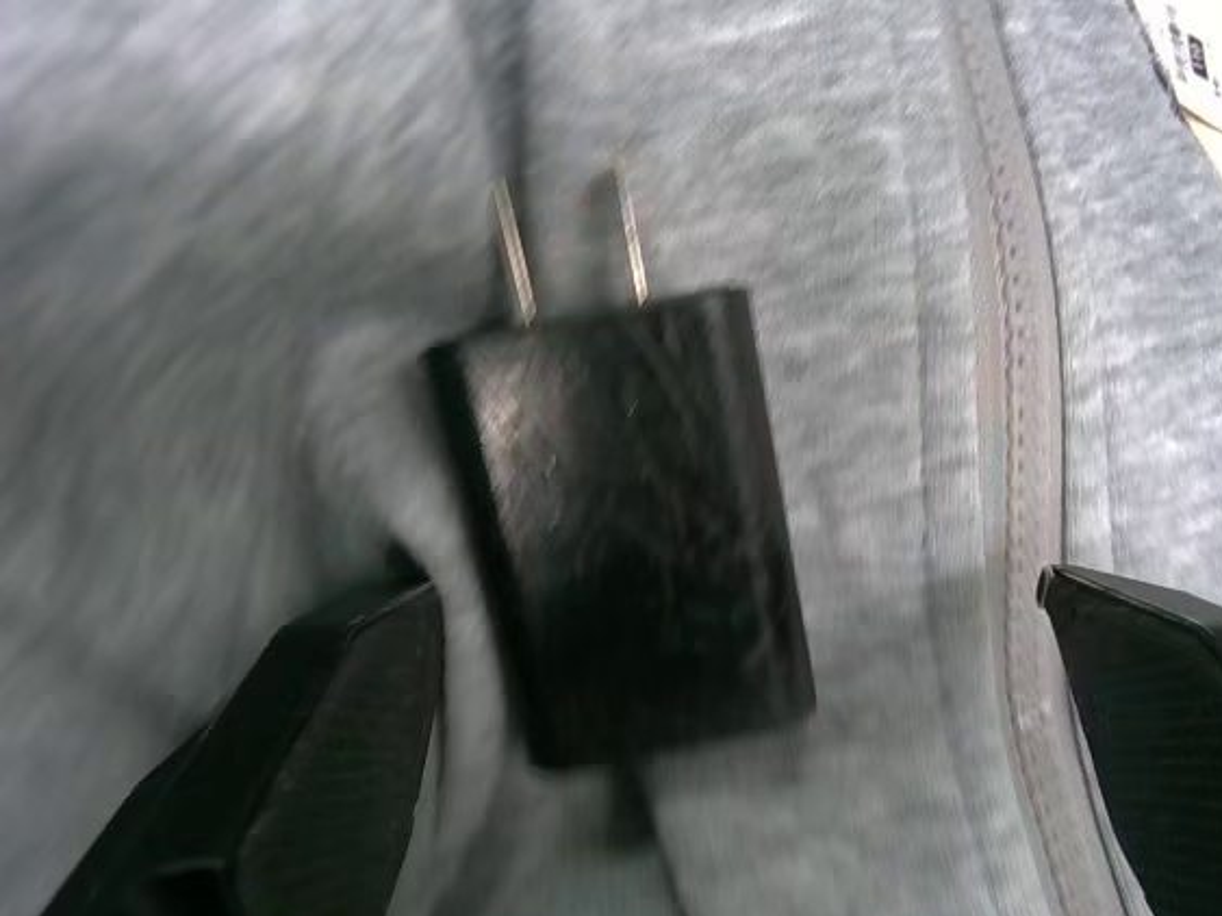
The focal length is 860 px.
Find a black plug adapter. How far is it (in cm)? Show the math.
Pixel: (611, 435)
Edge pixels: (464, 490), (771, 439)
Size in pixels = √((771 - 464)² + (490 - 439)²) = 311 px
True size ≈ 3.3 cm
Distance = focal length · true size / size in pixels = 860 · 3.3 / 311 = 9.1 cm
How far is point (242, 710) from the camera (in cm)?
6.6
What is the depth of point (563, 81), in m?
0.09
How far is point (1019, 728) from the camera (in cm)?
10.8
